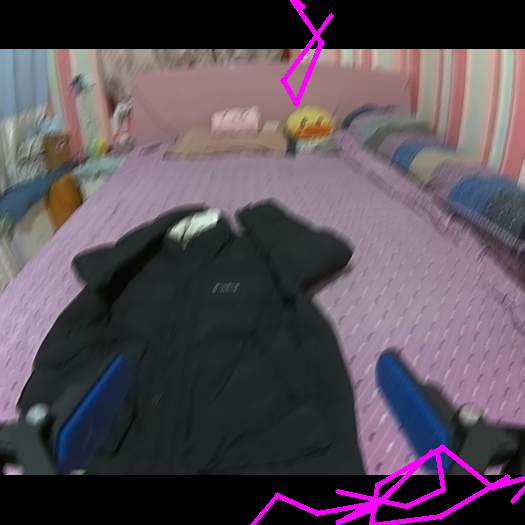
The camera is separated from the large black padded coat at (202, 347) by 48 cm.
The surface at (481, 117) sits 110 cm from the camera.
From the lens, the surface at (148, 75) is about 166 cm away.
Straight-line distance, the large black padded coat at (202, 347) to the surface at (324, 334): 21 cm.
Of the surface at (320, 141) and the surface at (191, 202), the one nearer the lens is the surface at (191, 202).
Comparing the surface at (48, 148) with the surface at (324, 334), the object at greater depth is the surface at (48, 148).
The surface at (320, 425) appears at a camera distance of 35 cm.
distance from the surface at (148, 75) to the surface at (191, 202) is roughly 131 cm
